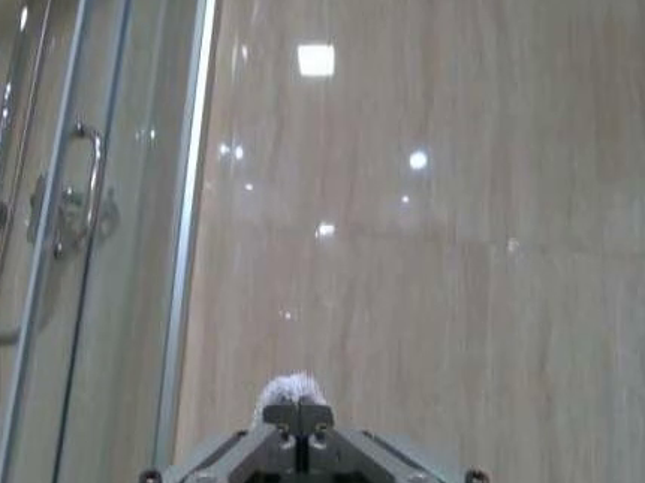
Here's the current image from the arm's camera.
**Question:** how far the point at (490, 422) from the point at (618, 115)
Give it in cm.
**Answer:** 60.4

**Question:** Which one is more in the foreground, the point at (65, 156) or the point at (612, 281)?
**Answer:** point at (65, 156)

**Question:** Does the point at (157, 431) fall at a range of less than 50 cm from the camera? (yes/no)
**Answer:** No

